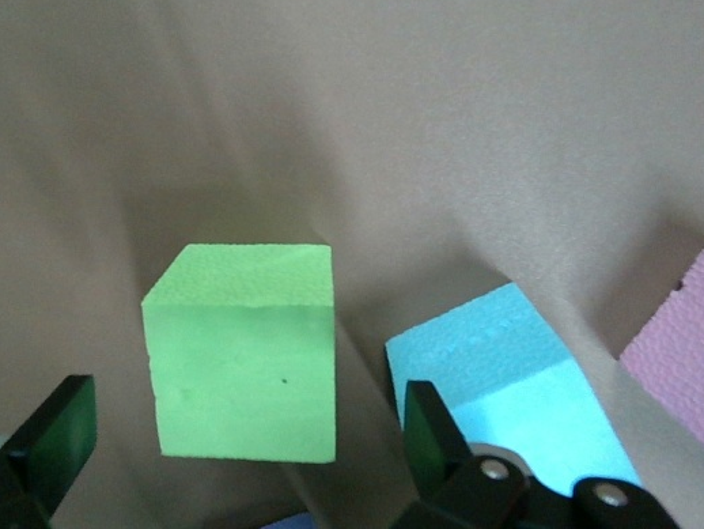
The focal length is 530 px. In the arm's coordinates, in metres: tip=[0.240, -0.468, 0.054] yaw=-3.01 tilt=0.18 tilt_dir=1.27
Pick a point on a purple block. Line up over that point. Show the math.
Purple block: pixel (670, 355)
Where the gripper would land: (254, 392)
Gap right in the picture ≈ 0.155 m
Gap up in the picture ≈ -0.006 m, after correcting for the viewing angle (in raw pixels, the point is above the landing spot)
Picture right, in the arm's axes = (cos(yaw), sin(yaw)) = (cos(-3.01), sin(-3.01)) = (-0.991, -0.131)
Picture up, in the arm's axes = (-sin(yaw), cos(yaw)) = (0.131, -0.991)
Move = gap right × picture right + gap up × picture up = 0.155 × (-0.991, -0.131) + (-0.006) × (0.131, -0.991) = (-0.154, -0.014) m
New position = tip + move = (0.240, -0.468) + (-0.154, -0.014) = (0.086, -0.482) m
Distance to move = √((-0.154)² + (-0.014)²) = 0.155 m
Lined up before the move (within 0.02 m)? 0.155 ≥ 0.02, so no
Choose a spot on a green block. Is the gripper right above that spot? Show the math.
Green block: pixel (239, 317)
Where the gripper would land: (254, 392)
Gap right in the picture ≈ -0.004 m
Gap up in the picture ≈ 0.027 m
Picture right, in the arm's axes = (cos(yaw), sin(yaw)) = (cos(-3.01), sin(-3.01)) = (-0.991, -0.131)
Picture up, in the arm's axes = (-sin(yaw), cos(yaw)) = (0.131, -0.991)
Move = gap right × picture right + gap up × picture up = -0.004 × (-0.991, -0.131) + 0.027 × (0.131, -0.991) = (0.008, -0.026) m
New position = tip + move = (0.240, -0.468) + (0.008, -0.026) = (0.248, -0.494) m
Distance to move = √(0.008² + (-0.026)²) = 0.027 m
Lined up (within 0.02 m)? 0.027 ≥ 0.02, so no
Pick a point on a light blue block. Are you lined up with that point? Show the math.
Light blue block: pixel (517, 393)
Where the gripper would land: (254, 392)
Gap right in the picture ≈ 0.084 m
Gap up in the picture ≈ 0.001 m
Picture right, in the arm's axes = (cos(yaw), sin(yaw)) = (cos(-3.01), sin(-3.01)) = (-0.991, -0.131)
Picture up, in the arm's axes = (-sin(yaw), cos(yaw)) = (0.131, -0.991)
Move = gap right × picture right + gap up × picture up = 0.084 × (-0.991, -0.131) + 0.001 × (0.131, -0.991) = (-0.083, -0.012) m
New position = tip + move = (0.240, -0.468) + (-0.083, -0.012) = (0.157, -0.480) m
Distance to move = √((-0.083)² + (-0.012)²) = 0.084 m
Lined up (within 0.02 m)? 0.084 ≥ 0.02, so no
